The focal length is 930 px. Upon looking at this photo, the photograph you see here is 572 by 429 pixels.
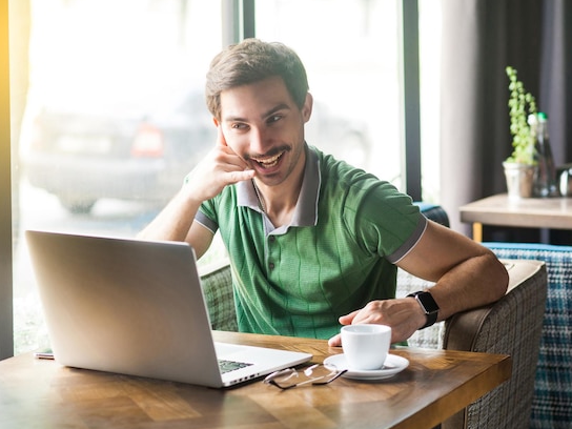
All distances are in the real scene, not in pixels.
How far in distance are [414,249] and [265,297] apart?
37 centimetres

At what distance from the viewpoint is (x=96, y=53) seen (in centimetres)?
255

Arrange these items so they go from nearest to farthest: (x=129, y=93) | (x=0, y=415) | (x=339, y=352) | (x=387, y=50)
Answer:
(x=0, y=415) < (x=339, y=352) < (x=129, y=93) < (x=387, y=50)

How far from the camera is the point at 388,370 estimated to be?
1501mm

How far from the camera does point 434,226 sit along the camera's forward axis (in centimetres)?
209

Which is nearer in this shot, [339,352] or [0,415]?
[0,415]

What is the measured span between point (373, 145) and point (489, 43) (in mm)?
764

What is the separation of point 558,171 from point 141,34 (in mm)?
2395

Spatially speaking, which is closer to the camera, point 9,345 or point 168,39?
point 9,345

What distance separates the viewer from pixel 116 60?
2.63m

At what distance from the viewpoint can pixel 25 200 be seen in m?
2.32

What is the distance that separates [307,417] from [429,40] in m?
3.46

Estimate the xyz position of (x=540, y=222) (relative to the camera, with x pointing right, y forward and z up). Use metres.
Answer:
(0.94, 3.44, -0.03)

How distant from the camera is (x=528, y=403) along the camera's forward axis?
237 cm

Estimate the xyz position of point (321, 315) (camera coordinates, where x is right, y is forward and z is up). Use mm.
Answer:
(81, 2140, -233)

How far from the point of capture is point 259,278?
7.08 feet

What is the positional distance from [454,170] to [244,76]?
238 centimetres

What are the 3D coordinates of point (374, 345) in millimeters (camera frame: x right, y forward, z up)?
(144, 1512, -212)

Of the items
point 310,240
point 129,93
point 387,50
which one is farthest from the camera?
point 387,50

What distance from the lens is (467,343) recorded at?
6.52 ft

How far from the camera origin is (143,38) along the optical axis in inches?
108

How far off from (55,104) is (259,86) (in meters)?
0.62
